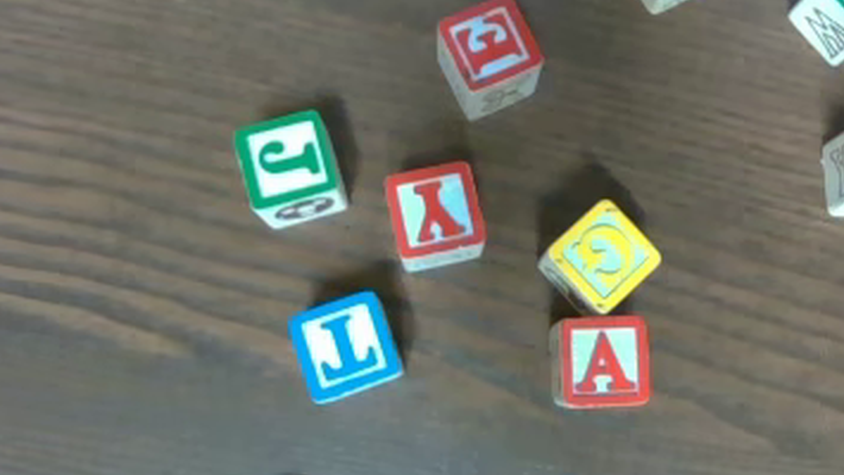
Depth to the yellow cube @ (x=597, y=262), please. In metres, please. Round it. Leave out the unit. 0.27
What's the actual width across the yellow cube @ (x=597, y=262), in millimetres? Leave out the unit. 33
